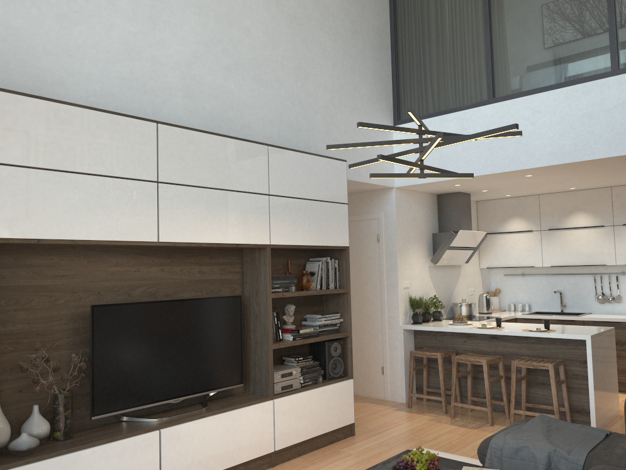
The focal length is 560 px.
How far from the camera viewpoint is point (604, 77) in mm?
4932

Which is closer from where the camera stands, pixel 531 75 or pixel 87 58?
pixel 87 58

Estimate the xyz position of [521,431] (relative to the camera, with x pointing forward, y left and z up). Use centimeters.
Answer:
(352, -131, -123)

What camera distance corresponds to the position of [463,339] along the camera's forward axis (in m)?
5.96

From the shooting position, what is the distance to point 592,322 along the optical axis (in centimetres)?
659

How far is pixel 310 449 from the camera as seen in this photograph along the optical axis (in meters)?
4.57

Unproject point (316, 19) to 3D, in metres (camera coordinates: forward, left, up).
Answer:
(5.47, -0.03, 2.11)

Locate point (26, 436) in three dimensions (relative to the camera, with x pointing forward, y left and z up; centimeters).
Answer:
(302, 155, -109)

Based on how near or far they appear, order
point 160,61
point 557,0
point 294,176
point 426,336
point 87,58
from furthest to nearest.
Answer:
1. point 426,336
2. point 557,0
3. point 294,176
4. point 160,61
5. point 87,58

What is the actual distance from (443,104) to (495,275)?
10.0 ft

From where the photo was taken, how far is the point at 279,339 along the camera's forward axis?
177 inches

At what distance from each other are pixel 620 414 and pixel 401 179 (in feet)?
10.6

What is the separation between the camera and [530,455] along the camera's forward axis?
328 centimetres

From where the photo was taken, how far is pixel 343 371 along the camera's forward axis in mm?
4976

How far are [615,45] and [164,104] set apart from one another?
3.88m

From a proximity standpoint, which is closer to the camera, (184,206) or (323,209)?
(184,206)

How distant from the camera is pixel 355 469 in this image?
4.17 meters

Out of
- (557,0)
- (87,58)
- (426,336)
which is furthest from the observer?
(426,336)

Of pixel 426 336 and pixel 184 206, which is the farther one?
pixel 426 336

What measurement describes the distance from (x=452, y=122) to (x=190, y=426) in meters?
4.00

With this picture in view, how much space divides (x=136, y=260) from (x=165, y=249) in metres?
0.25

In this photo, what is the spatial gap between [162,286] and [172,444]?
1.07 m

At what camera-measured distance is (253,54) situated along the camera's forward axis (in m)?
4.81
